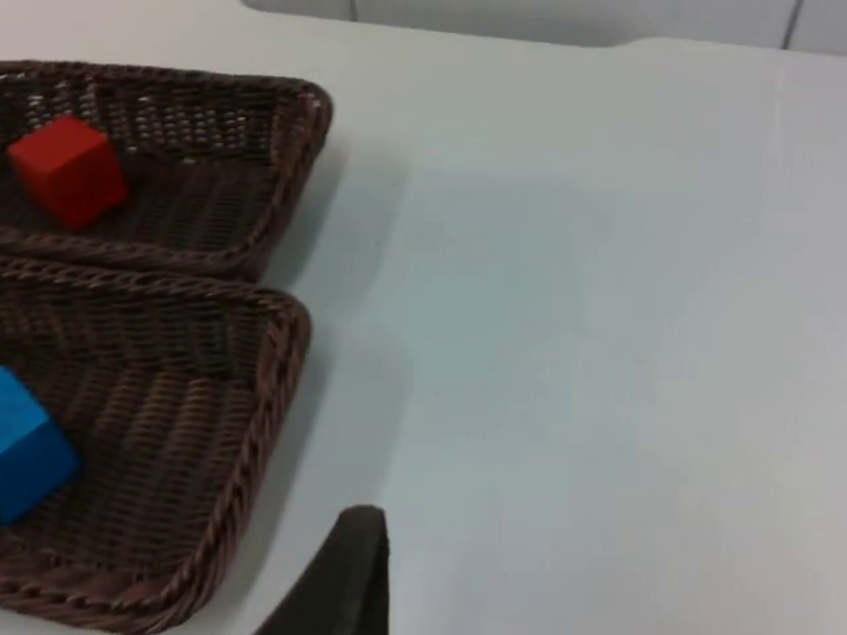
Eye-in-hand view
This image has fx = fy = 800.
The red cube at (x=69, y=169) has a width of 6.7 cm.
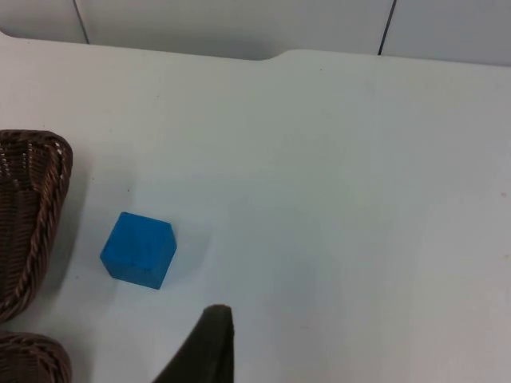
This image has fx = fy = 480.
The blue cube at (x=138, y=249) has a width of 6.4 cm.
